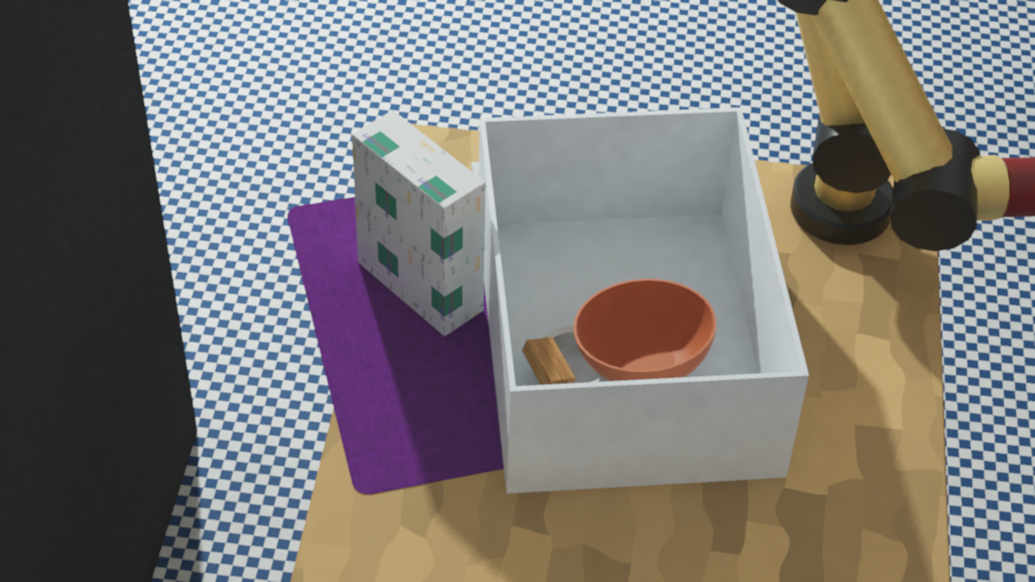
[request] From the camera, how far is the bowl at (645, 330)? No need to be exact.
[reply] 2.1 meters
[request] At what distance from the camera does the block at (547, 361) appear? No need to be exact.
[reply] 2.0 meters
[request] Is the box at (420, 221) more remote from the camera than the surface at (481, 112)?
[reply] no
